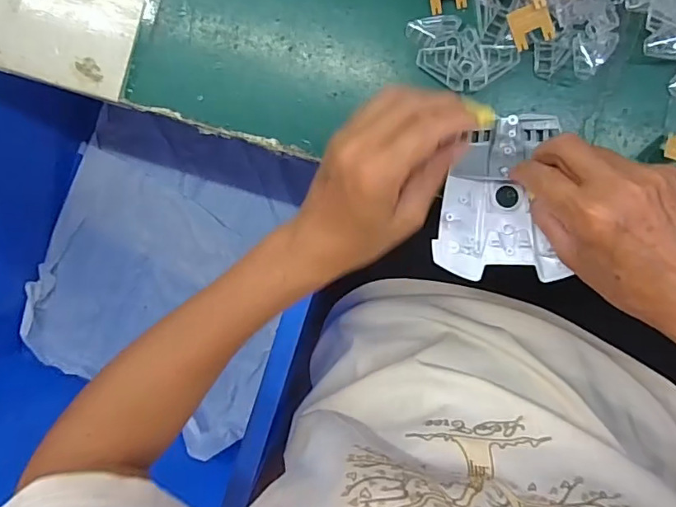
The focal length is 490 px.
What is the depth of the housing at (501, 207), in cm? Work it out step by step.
Edge pixels: (540, 115), (541, 282)
Actual size: about 11.4 cm
Size in the image = sqrt((541 - 540)^2 + (282 - 115)^2) = 167 px
Distance from the camera = focal length * actual size / size in the image = 490 * 11.4 / 167 = 33.4 cm
